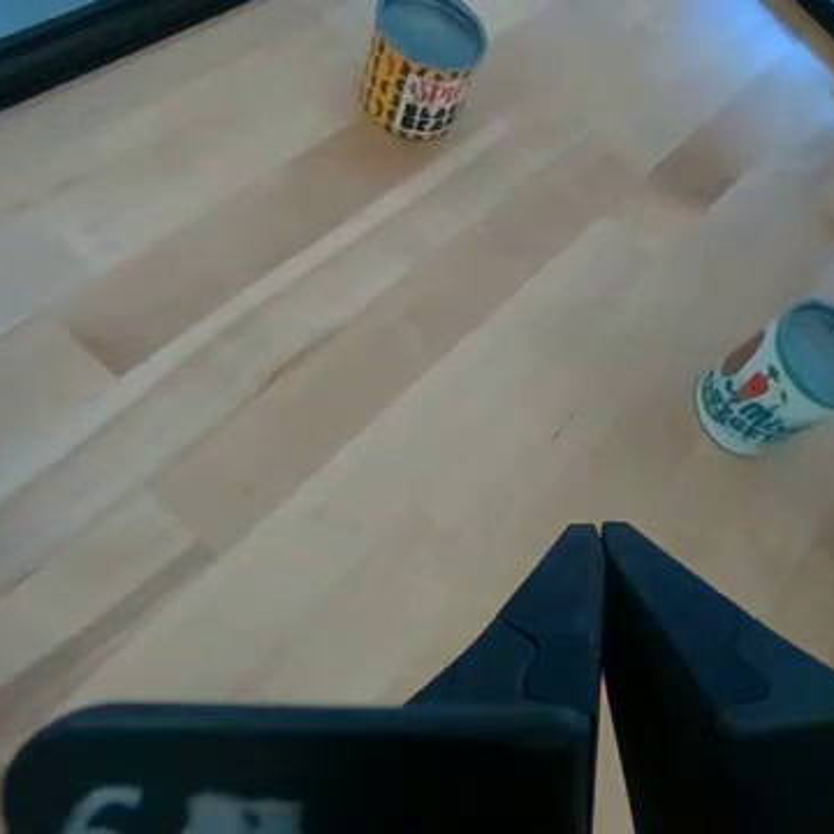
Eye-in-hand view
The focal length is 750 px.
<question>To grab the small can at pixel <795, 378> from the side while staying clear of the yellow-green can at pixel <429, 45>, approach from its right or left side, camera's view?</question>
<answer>Right</answer>
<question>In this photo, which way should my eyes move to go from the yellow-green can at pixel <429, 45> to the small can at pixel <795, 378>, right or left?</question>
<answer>Right</answer>
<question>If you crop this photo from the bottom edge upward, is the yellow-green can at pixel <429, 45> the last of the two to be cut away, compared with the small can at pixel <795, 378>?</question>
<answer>Yes</answer>
